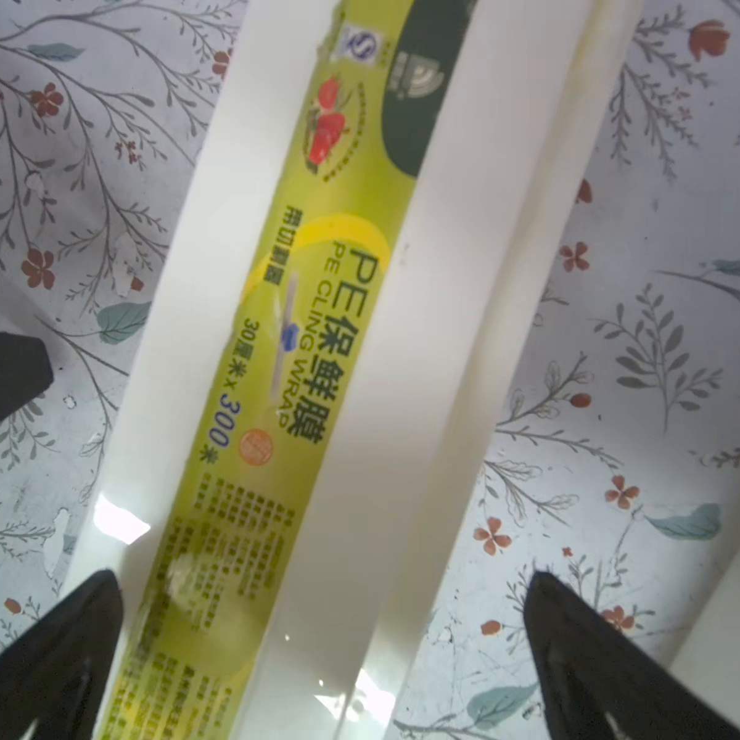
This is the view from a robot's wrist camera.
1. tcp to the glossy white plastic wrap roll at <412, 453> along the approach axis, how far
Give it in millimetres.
The remaining forward travel before the fingers are even with the glossy white plastic wrap roll at <412, 453> is 11 mm.
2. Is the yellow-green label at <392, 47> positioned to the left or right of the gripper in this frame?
Relative to the gripper, the yellow-green label at <392, 47> is on the right.
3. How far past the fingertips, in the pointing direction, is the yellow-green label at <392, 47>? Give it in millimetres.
The along-axis distance from the fingertips to the yellow-green label at <392, 47> works out to 49 mm.
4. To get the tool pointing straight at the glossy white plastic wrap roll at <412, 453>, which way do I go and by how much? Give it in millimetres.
The gripper is lined up with the glossy white plastic wrap roll at <412, 453> once it moves 19 mm right and 30 mm up.
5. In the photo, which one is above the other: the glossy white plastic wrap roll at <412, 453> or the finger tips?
The glossy white plastic wrap roll at <412, 453> appears above the finger tips in the photo.
